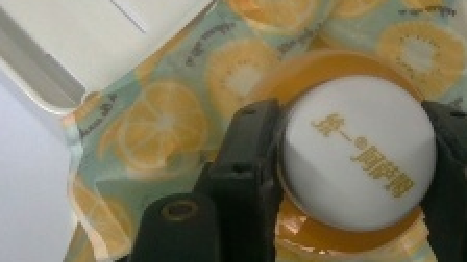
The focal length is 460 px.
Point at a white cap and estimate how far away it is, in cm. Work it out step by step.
Position in the image: (357, 150)
Opposite edges: (280, 152), (434, 152)
Size in pixels = 434 - 280 = 154 px
Physical size ≈ 3.2 cm
Distance = focal length · physical size / size in pixels = 460 · 3.2 / 154 = 9.6 cm
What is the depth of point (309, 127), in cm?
9.3
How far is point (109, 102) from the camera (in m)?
0.238
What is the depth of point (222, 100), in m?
0.235
